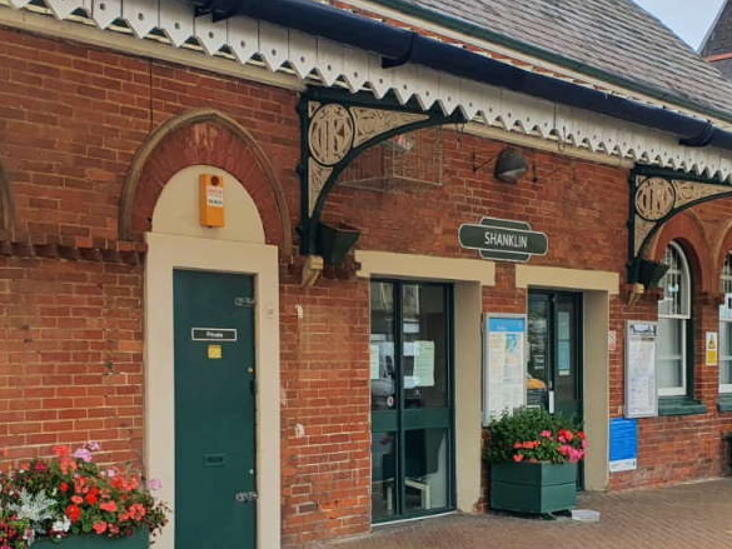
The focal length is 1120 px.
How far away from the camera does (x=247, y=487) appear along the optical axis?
29.2 feet

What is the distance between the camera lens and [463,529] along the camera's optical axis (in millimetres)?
10439

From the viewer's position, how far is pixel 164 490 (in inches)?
321

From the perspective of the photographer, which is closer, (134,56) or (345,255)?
(134,56)

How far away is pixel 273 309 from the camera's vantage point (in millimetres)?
9099

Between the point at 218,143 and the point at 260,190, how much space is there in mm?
540

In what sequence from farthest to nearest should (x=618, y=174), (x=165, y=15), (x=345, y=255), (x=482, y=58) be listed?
(x=618, y=174) → (x=345, y=255) → (x=482, y=58) → (x=165, y=15)

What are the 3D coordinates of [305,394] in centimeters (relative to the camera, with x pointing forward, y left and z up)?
(942, 51, -102)

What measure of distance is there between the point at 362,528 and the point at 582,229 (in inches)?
181

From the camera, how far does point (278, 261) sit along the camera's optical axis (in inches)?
362

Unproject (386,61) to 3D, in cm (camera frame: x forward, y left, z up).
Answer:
(644, -11, 118)

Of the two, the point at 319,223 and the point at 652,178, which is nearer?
the point at 319,223

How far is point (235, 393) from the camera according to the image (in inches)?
349

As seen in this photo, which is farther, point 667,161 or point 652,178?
point 652,178

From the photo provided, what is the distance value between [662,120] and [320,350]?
3356mm

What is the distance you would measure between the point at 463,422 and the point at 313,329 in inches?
97.5

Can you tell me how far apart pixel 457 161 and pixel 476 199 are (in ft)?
1.48

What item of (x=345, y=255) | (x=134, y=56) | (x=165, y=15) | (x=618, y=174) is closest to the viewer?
(x=165, y=15)

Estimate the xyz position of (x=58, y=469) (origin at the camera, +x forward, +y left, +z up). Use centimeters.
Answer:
(703, 195, -124)

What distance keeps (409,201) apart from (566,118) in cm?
306

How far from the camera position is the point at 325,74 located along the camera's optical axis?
6.17 m

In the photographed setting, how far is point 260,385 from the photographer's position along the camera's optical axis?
29.5ft

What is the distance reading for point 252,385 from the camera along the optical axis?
29.5 feet
